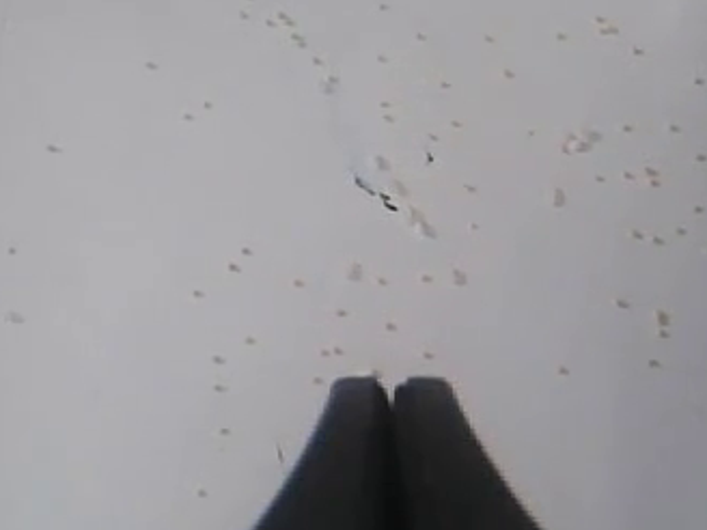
- pixel 259,175 distance from viewpoint (centimetres): 27
- pixel 1,466 → pixel 652,26 length (centimetres): 20
- camera depth of pixel 111,281 (centimetres): 28
- 3D dist pixel 111,281 to pixel 307,160 (centimetres): 6
- distance from pixel 296,261 to pixel 223,102 (centimetres): 5
- pixel 296,261 observed depth (centimetres): 27
